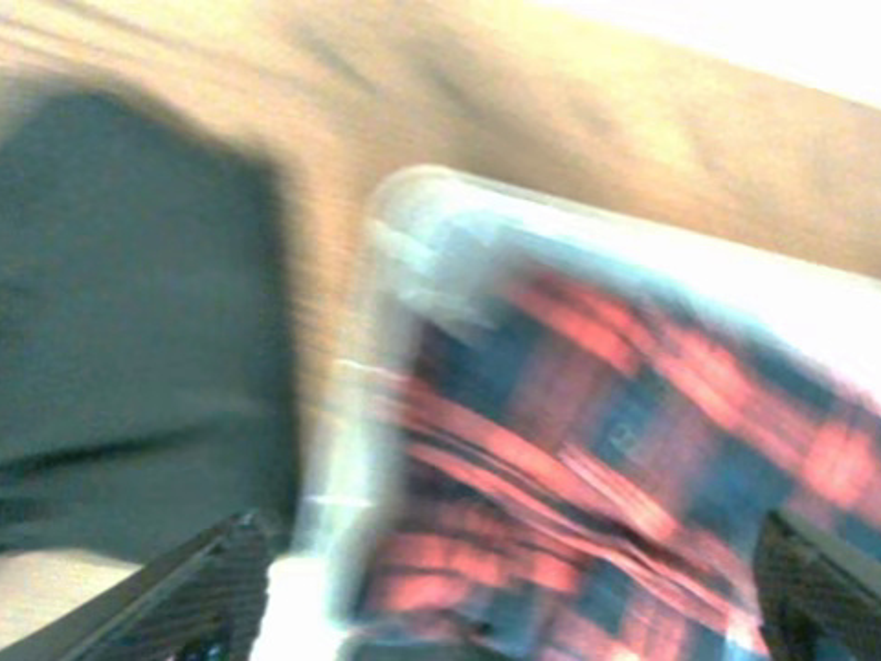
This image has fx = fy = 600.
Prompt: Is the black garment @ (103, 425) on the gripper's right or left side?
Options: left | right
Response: left

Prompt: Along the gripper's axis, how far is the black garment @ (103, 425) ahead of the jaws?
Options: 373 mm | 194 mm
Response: 194 mm

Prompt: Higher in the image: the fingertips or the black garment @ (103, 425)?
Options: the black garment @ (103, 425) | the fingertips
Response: the black garment @ (103, 425)

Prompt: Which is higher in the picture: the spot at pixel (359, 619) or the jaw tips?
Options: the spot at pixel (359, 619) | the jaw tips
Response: the jaw tips

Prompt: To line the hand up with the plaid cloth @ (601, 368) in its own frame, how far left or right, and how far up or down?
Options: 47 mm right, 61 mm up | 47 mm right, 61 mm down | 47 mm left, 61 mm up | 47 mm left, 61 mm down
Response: 47 mm right, 61 mm down

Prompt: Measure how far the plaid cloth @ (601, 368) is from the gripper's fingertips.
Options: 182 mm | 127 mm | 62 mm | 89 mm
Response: 182 mm

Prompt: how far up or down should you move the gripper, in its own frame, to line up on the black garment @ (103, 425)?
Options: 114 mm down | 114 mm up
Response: 114 mm down

